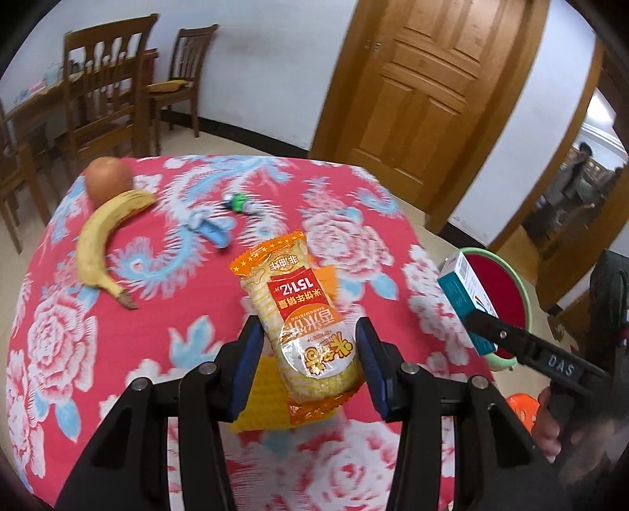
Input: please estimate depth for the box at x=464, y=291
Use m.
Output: 0.159 meters.
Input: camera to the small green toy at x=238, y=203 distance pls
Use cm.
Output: 27.8 centimeters.
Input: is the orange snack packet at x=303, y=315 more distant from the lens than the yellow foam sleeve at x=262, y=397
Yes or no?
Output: No.
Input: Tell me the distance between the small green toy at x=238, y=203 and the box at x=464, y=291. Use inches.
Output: 10.1 inches.
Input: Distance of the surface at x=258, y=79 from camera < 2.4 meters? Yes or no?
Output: Yes.
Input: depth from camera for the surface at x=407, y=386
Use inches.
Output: 2.7 inches.
